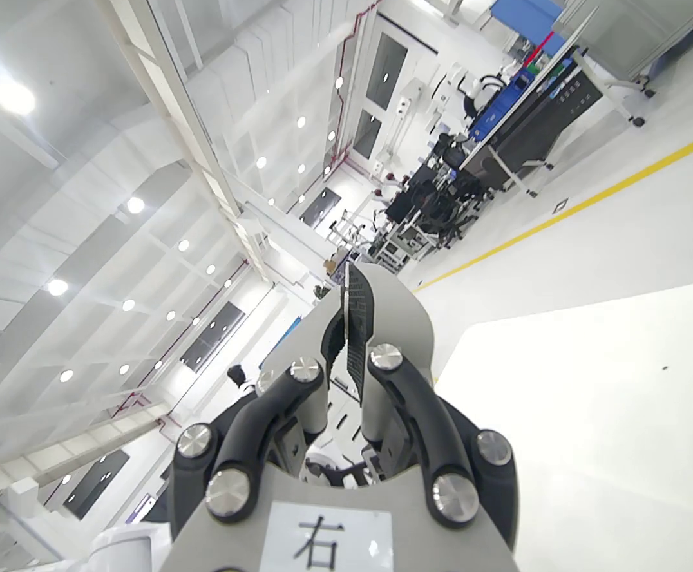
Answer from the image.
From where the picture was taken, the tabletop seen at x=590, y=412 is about 31.4 cm away.
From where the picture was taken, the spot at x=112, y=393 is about 541.3 cm away.
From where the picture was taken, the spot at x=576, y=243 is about 204.4 cm away.
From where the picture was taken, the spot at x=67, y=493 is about 486.9 cm away.
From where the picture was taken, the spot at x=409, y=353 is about 9.8 cm away.
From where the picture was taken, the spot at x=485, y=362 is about 54.8 cm away.
